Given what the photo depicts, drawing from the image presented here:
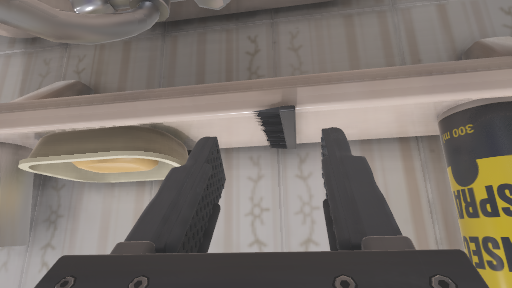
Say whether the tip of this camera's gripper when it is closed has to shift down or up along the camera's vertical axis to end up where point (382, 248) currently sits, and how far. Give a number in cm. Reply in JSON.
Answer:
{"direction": "down", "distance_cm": 2.0}

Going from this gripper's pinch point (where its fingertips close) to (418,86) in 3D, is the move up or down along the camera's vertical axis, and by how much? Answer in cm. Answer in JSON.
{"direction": "up", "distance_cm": 4.5}

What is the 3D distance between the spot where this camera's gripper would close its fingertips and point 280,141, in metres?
0.135

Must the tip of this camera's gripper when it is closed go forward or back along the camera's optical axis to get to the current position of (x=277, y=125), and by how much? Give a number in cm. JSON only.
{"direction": "forward", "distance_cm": 7.5}

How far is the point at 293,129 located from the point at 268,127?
0.021 m

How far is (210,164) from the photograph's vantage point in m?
0.136

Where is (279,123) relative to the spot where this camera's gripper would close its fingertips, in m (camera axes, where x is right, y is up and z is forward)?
(0.010, 0.022, 0.067)

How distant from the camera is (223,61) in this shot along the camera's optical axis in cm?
37.2

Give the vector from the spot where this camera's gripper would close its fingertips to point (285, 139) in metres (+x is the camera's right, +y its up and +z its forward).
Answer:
(0.020, 0.010, 0.122)

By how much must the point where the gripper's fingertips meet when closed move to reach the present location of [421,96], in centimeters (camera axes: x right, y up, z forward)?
(10.3, 3.8, 3.9)

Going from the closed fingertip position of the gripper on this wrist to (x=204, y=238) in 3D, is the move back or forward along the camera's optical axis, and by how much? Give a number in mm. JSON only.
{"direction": "back", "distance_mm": 36}

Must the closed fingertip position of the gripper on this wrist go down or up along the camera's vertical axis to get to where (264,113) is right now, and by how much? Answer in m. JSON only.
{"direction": "up", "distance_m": 0.027}

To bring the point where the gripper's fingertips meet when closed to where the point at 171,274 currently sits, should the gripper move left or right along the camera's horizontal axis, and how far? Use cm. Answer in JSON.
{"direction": "left", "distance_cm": 2.6}

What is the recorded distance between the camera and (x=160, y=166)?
32.7cm

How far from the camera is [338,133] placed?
0.134 meters

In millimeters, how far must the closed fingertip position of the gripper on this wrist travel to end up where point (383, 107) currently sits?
124

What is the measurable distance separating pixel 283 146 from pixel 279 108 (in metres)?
0.123

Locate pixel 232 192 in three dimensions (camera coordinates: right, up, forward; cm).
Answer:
(-2.6, -5.4, 32.2)

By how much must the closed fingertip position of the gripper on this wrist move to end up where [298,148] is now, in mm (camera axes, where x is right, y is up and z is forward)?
(40, 1, 172)

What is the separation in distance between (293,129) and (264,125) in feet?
0.084
